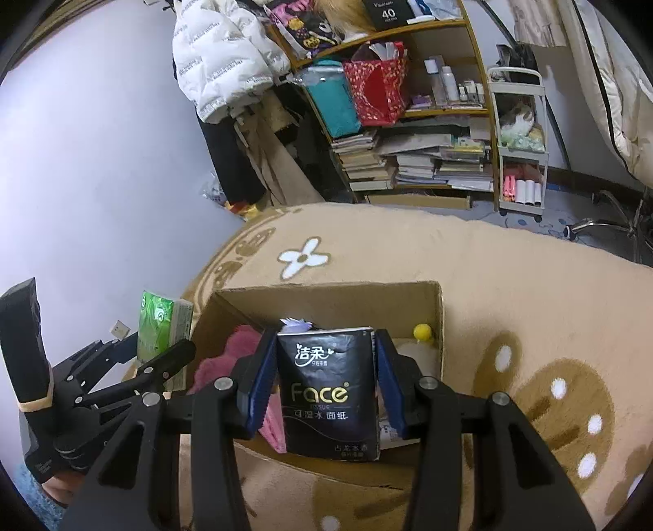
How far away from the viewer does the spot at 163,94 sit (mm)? 833 mm.
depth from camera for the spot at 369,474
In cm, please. 12.8 cm.
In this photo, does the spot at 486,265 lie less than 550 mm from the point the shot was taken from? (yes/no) Yes.
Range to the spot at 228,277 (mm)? 502 mm.
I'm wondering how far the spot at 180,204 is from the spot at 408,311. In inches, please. 49.0 in.
